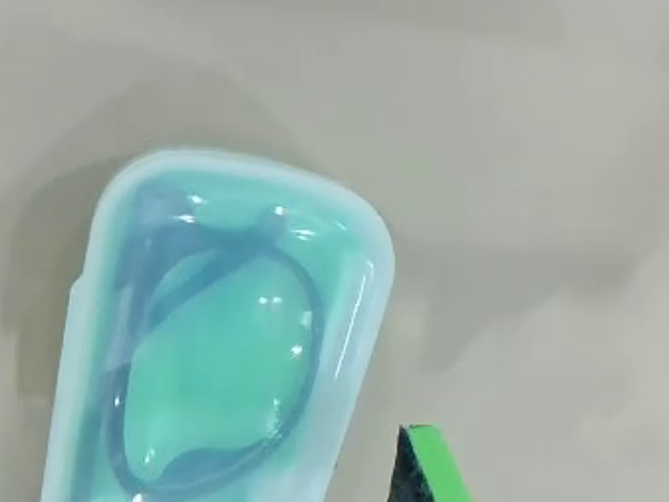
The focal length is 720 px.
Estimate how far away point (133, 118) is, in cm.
15.3
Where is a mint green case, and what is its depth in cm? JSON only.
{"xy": [231, 288], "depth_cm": 16.4}
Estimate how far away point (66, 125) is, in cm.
15.1
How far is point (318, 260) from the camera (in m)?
0.166
